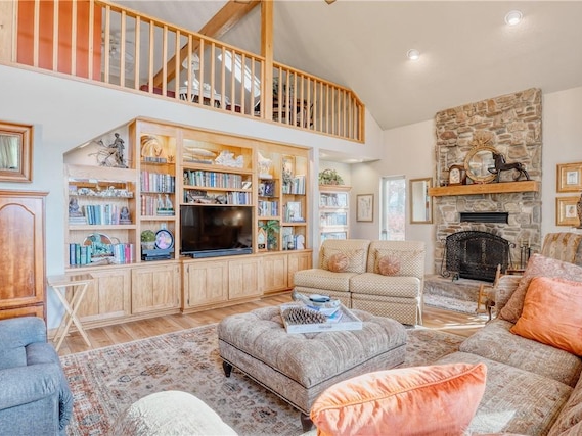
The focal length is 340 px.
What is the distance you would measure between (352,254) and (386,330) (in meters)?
2.01

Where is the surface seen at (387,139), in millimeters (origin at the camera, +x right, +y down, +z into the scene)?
(1906, -1555, 6683)

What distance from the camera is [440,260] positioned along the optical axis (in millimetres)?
5749

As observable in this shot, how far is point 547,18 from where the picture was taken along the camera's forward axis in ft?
12.9

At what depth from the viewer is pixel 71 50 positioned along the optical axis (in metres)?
3.75

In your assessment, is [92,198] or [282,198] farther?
[282,198]

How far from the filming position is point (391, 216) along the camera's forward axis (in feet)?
21.9

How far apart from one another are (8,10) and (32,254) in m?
2.24

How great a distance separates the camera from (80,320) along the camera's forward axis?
12.0 ft

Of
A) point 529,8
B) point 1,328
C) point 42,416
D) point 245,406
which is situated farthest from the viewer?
point 529,8

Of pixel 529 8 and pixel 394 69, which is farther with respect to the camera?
pixel 394 69

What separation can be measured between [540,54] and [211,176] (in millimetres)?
4603

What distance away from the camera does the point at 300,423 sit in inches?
80.3

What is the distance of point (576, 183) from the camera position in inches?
174

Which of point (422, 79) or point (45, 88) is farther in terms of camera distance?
point (422, 79)

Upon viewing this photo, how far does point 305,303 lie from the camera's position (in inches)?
106

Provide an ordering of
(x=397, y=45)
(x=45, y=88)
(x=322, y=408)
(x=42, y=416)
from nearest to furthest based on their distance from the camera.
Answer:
(x=322, y=408)
(x=42, y=416)
(x=45, y=88)
(x=397, y=45)

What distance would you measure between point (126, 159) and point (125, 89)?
0.84 metres

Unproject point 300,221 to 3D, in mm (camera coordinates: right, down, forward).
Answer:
(160, 52, 5682)

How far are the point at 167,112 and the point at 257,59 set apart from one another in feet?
5.65

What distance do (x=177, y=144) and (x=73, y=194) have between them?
129 cm

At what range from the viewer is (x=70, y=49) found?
12.4 ft

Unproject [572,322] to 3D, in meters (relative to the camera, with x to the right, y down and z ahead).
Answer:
(1.62, 0.60, 1.93)
